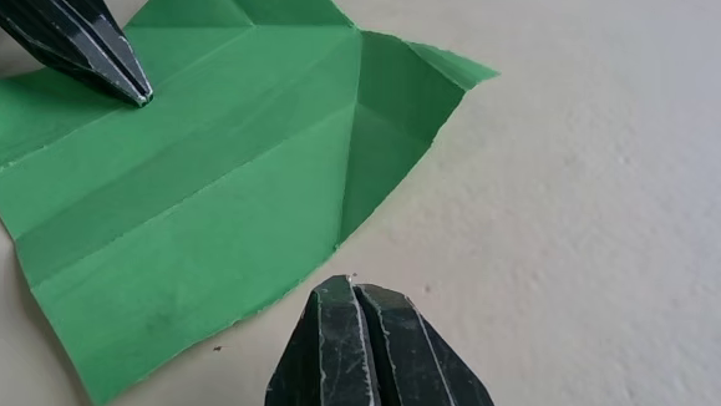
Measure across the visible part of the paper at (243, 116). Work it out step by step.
Physical size ≈ 14.8 cm
Edge pixels: (17, 252), (382, 34)
Size in the image = √((382 - 17)² + (252 - 34)²) = 425 px
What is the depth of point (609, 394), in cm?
11.3
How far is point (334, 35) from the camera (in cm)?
19.3
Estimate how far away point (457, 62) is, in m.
0.171
